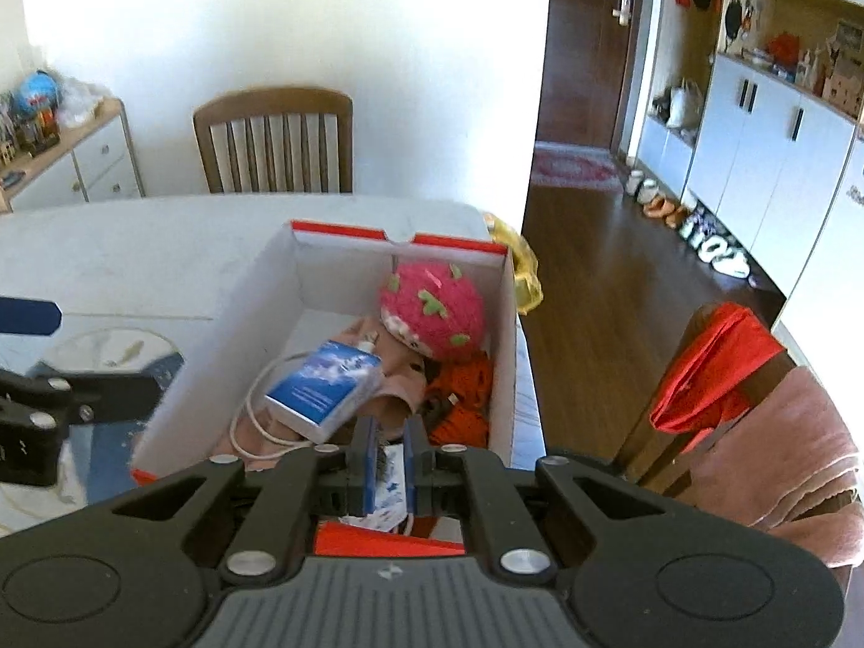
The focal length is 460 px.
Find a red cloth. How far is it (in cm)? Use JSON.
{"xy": [700, 395], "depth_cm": 40.1}
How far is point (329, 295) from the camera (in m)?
0.445
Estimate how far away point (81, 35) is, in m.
1.000
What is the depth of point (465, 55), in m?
1.046
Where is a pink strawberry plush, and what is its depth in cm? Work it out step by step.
Position in the image: (430, 305)
Edges: (380, 311), (483, 311)
Apparent size = 483 - 380 = 103 px
Physical size ≈ 8.2 cm
Distance from the camera = focal length × physical size / apparent size = 460 × 8.2 / 103 = 36.6 cm
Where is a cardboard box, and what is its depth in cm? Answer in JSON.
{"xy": [319, 277], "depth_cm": 43.7}
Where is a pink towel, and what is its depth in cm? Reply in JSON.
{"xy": [773, 471], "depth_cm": 28.6}
